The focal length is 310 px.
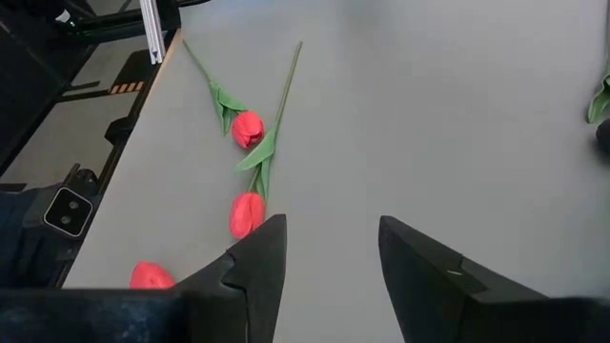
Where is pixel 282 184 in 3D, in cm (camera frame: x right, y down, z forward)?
(-2.5, 1.2, 32.8)

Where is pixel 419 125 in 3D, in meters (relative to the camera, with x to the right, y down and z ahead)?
(0.127, -0.053, 0.342)

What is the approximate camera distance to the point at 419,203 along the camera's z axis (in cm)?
28.9

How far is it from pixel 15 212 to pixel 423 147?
0.600 m

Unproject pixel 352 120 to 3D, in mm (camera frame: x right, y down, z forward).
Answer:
(54, -62, 364)

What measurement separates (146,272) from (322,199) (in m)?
0.172

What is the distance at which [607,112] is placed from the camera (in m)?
0.310

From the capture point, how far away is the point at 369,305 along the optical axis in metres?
0.246

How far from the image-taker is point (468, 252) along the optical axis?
25.6cm

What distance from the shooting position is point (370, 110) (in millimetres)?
369

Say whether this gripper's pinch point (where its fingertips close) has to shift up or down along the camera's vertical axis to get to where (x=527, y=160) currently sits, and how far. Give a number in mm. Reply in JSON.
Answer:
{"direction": "up", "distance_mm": 30}

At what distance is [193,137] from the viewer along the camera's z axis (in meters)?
0.393

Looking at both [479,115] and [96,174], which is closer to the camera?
[479,115]

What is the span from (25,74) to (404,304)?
2404 millimetres

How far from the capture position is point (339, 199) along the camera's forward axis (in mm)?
306

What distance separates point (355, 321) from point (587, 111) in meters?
0.320

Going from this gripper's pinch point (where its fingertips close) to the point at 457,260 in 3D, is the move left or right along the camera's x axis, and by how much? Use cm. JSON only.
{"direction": "right", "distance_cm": 2.6}

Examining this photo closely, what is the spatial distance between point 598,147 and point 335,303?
0.949 feet

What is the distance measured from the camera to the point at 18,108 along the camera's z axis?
168.0 centimetres

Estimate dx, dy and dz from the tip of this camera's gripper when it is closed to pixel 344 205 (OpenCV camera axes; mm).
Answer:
(27, 13, 193)

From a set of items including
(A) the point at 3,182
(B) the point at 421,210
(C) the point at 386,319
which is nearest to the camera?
(C) the point at 386,319

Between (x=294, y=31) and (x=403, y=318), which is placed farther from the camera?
(x=294, y=31)

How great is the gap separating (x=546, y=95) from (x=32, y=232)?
1.822 feet

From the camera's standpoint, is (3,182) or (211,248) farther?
(3,182)

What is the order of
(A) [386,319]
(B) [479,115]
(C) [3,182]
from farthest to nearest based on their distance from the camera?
1. (C) [3,182]
2. (B) [479,115]
3. (A) [386,319]

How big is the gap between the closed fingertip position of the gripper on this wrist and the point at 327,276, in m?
0.171

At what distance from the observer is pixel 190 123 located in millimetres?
410
